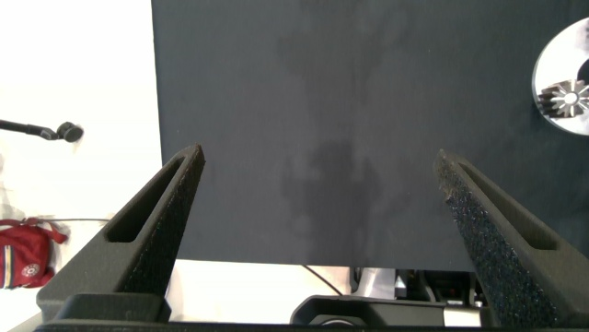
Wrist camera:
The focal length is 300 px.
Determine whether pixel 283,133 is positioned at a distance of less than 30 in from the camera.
yes
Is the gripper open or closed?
The gripper is open, with its two fingers wide apart.
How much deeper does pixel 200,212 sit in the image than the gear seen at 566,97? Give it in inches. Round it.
4
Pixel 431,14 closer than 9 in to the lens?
no
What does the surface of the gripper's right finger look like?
It is black with a rough, speckled surface.
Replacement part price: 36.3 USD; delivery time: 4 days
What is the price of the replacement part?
36.3 USD
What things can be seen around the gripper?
Dark mat, silver disc, metal gear, red bag, cables
